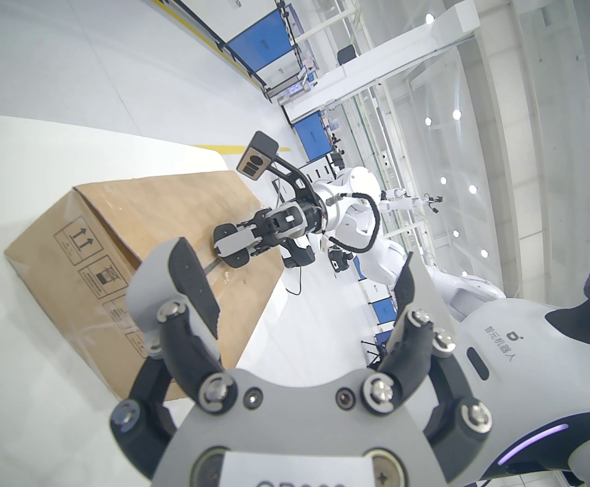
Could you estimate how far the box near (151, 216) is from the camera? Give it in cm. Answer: Approximately 21.3cm
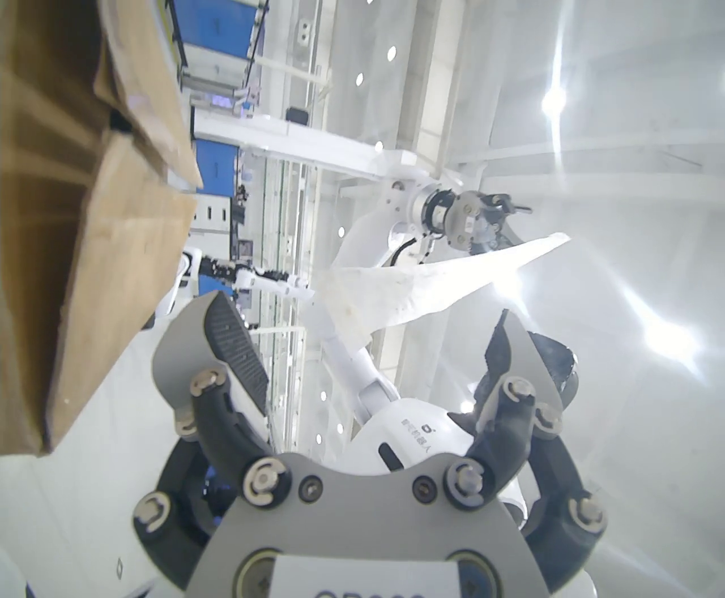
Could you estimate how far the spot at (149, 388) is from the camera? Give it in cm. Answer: Approximately 302.4cm
